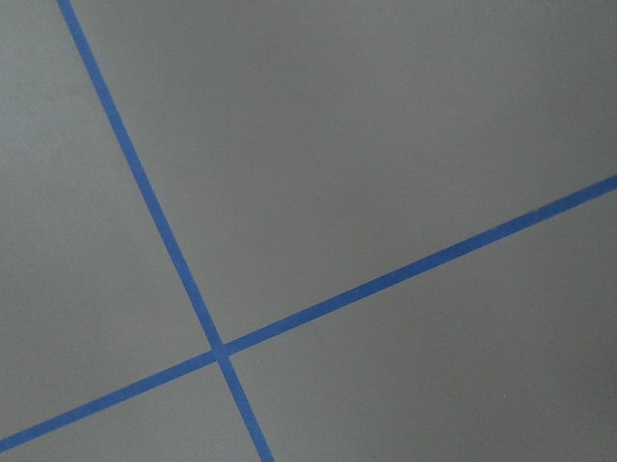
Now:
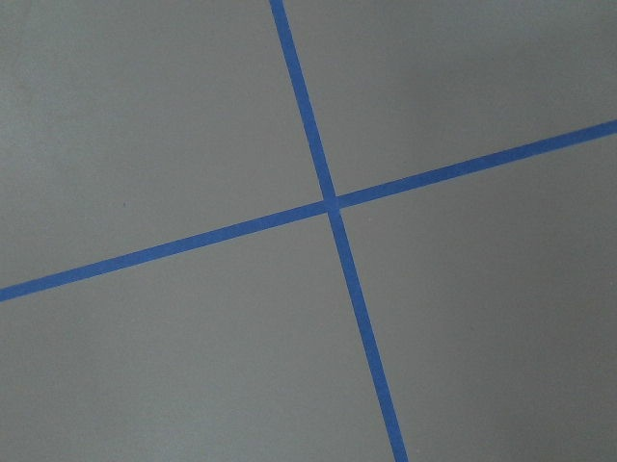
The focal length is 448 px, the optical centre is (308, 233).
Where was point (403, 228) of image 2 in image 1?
[295, 367]
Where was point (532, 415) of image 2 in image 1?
out of view
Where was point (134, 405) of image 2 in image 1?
out of view
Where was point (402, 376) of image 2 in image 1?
out of view
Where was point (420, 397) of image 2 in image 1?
out of view
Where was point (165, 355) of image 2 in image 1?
out of view
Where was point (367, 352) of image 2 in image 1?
out of view
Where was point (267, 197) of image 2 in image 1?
[156, 353]
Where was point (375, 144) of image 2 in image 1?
[254, 286]
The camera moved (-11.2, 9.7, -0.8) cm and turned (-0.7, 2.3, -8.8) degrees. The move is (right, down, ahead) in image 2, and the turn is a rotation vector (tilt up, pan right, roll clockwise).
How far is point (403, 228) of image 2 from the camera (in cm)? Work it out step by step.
Match in image 1: (295, 367)
Lens distortion: small
Corrected for the turn = (295, 367) rotated by (0.7, -2.3, 8.8) degrees = (257, 357)
Parallax in x = 257 - 403 = -146 px
Pixels from centre = 257 - 308 = -51 px
Depth = (focal length * move right - pixels from centre * move ahead) / parallax = (448 * (-11.2) - (-51) * (-0.8)) / (-146) = (-5017.6 - 40.8) / (-146) = -5058.4 / (-146) = 34.6 cm
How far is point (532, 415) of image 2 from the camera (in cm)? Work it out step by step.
Match in image 1: out of view, so can't triangulate
Depth by eye ≈ 34.3 cm
